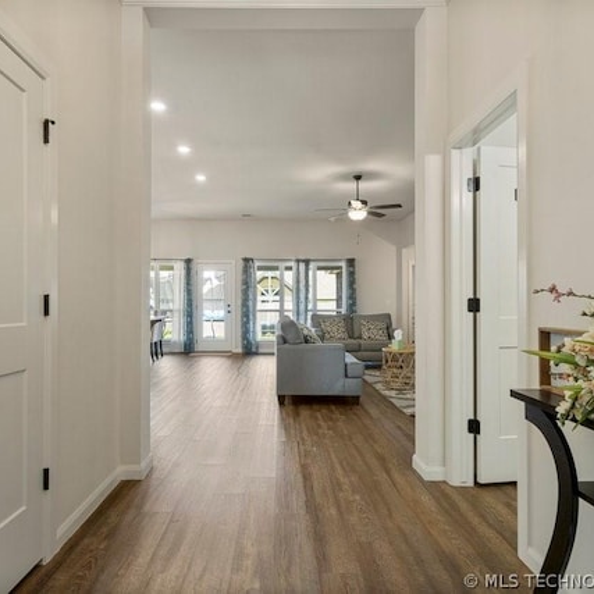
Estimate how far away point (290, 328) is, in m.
4.965
